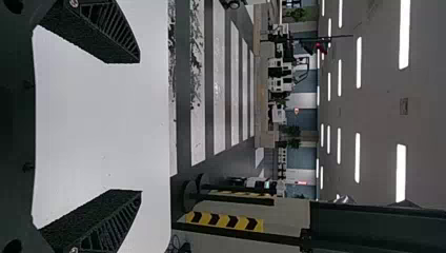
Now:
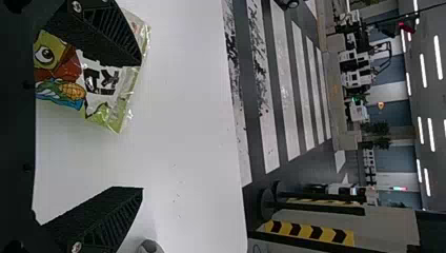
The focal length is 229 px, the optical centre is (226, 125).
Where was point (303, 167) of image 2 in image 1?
[226, 161]
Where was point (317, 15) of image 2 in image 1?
[254, 20]
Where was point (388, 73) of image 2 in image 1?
[305, 84]
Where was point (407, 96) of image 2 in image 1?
[316, 106]
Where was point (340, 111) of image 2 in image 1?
[264, 112]
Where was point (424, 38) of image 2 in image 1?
[332, 60]
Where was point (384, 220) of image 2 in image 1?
[287, 209]
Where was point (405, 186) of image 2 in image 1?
[306, 180]
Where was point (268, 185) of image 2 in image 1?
[193, 176]
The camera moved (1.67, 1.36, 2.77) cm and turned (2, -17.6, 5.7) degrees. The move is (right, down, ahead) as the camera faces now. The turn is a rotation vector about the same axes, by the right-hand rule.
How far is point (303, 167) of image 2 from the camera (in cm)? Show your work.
Same point in image 1: (226, 161)
Lens distortion: small
Corrected for the turn = (226, 161) rotated by (-2, 17.6, -5.7) degrees = (303, 168)
Parallax in y = 168 − 167 = 1 px, too small to triangulate
Depth by eye ≈ 356.2 cm
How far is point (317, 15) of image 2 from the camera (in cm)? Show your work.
Same point in image 1: (254, 20)
Lens distortion: small
Corrected for the turn = (254, 20) rotated by (-2, 17.6, -5.7) degrees = (318, 15)
Parallax in x = 318 − 317 = 1 px, too small to triangulate
Depth by eye ≈ 578.5 cm
